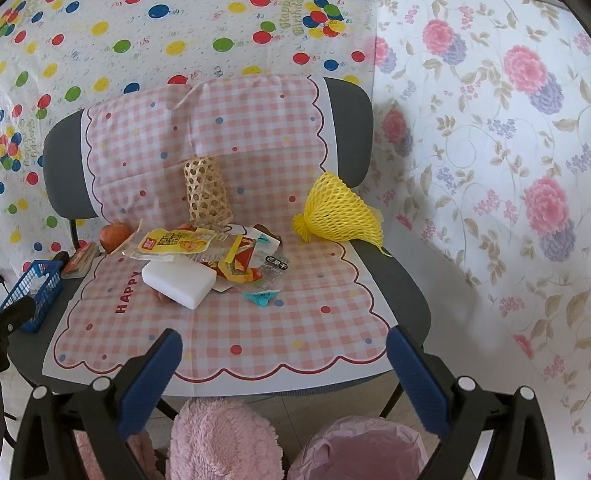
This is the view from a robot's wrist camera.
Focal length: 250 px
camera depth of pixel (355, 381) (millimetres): 292
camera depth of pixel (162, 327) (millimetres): 309
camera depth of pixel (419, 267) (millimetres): 681
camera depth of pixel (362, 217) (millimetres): 454
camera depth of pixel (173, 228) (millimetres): 529
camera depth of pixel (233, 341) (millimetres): 313
